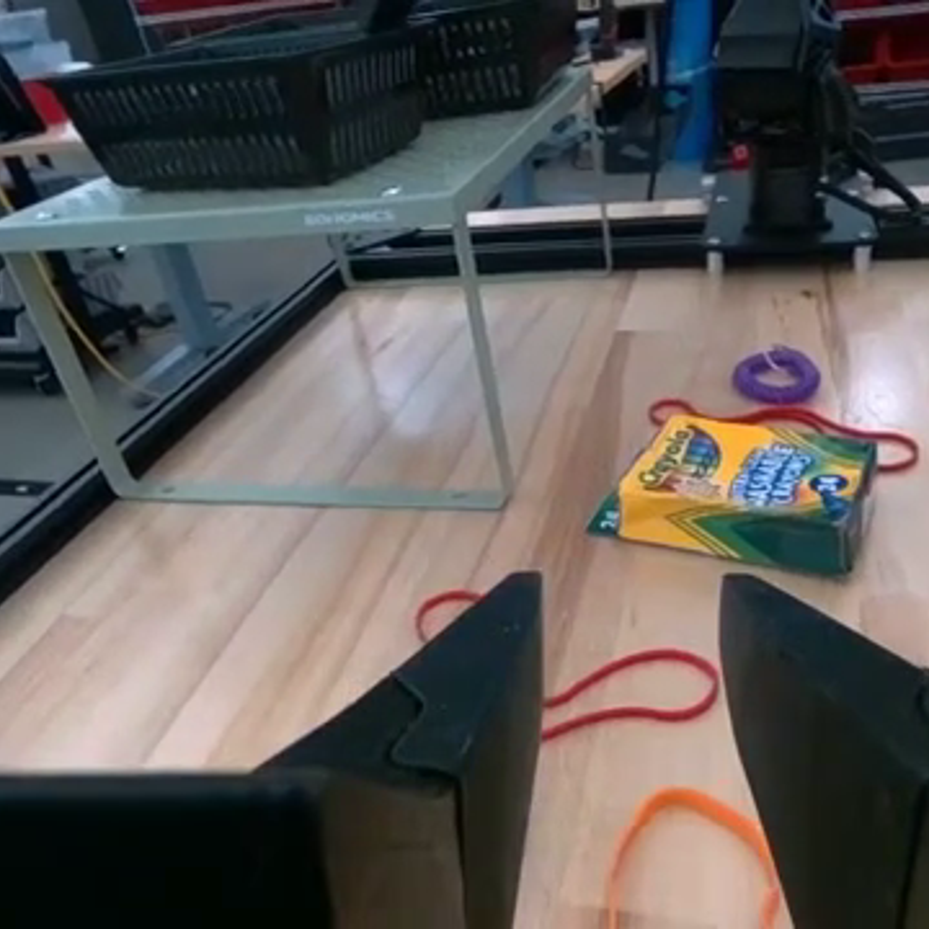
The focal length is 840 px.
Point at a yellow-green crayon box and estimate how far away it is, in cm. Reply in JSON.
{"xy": [739, 491], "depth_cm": 35.6}
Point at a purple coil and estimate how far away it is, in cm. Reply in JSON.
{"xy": [785, 359], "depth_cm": 48.9}
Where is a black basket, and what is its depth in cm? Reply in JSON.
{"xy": [269, 112], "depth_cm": 34.9}
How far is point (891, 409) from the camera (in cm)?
44.3
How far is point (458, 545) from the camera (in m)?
0.388
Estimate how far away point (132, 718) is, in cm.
32.0
